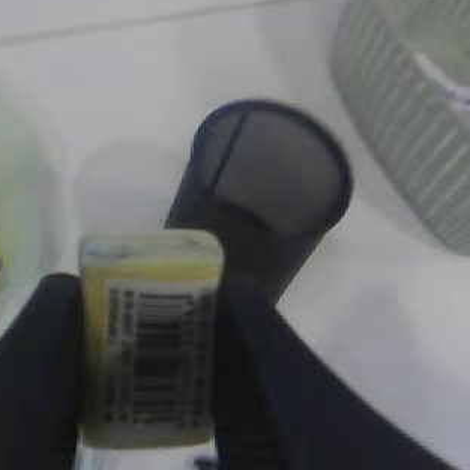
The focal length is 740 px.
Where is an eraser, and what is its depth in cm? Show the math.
Position in the image: (149, 337)
Edges: (150, 232), (152, 448)
Span in the image = √((152 - 150)² + (448 - 232)²) = 216 px
Actual span ≈ 3.4 cm
Depth = focal length · actual span / span in the image = 740 · 3.4 / 216 = 11.6 cm
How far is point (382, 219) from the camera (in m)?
0.480
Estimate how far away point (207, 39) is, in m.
0.550
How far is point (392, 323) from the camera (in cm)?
43.8
